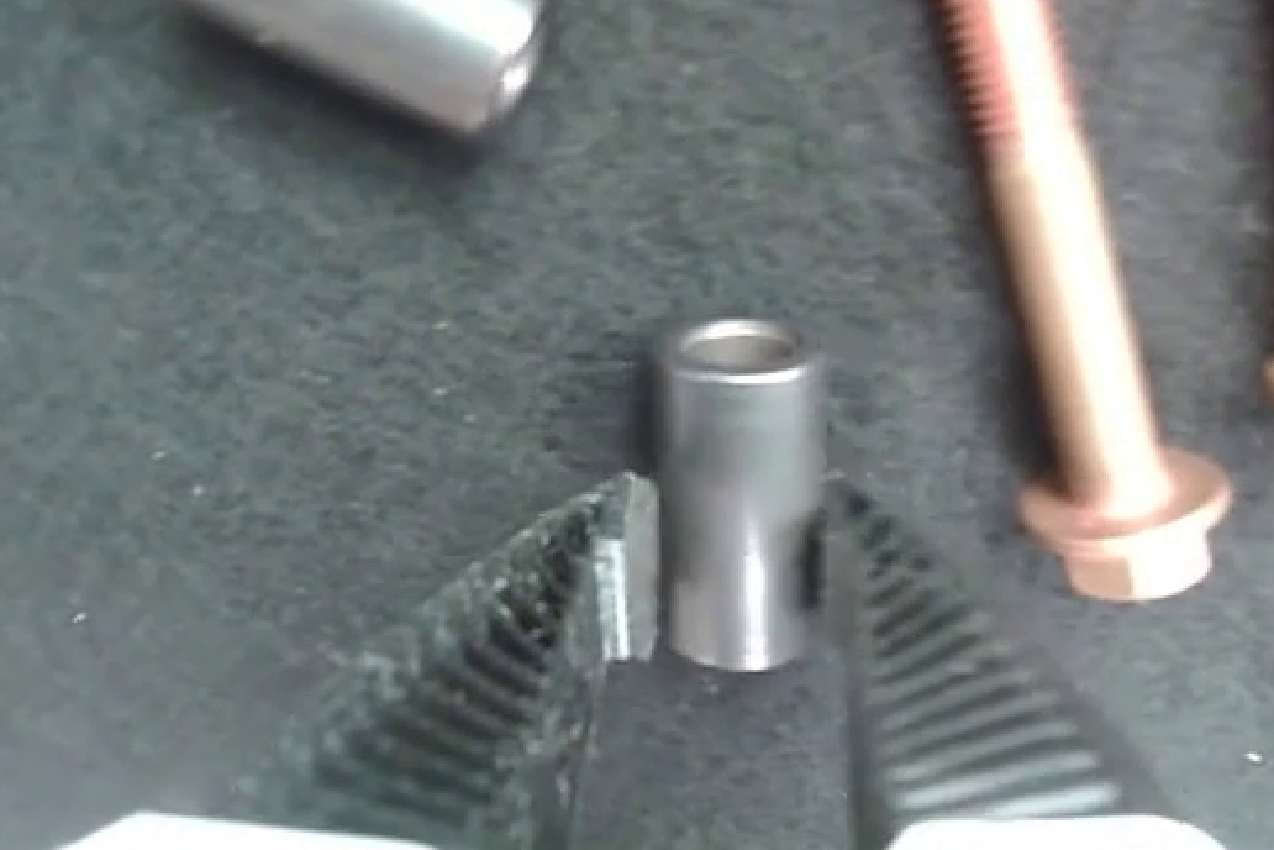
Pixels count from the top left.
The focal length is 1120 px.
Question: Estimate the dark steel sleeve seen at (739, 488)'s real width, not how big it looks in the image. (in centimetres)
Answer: 1.9

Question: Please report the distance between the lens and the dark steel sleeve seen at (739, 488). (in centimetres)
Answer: 11.9

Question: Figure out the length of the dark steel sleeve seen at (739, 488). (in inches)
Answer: 1.6

